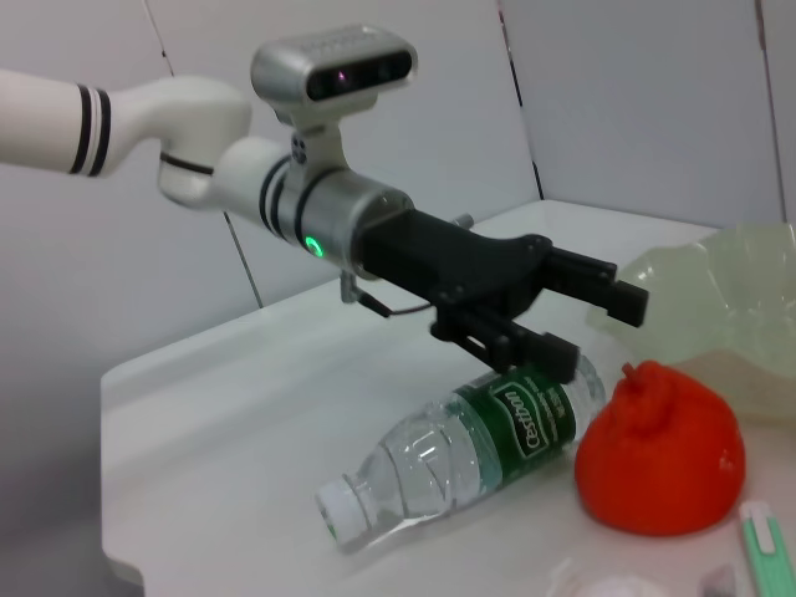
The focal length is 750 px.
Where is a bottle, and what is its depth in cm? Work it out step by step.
Pixel: (473, 448)
Opposite edges: (326, 522), (599, 373)
Apparent span = sqrt((599 - 326)^2 + (522 - 373)^2) = 311 px
Physical span: about 18.0 cm
Depth = focal length * physical span / apparent span = 750 * 18.0 / 311 = 43.4 cm
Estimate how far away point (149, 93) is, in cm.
47.9
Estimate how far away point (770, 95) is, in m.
0.61
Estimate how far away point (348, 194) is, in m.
0.41
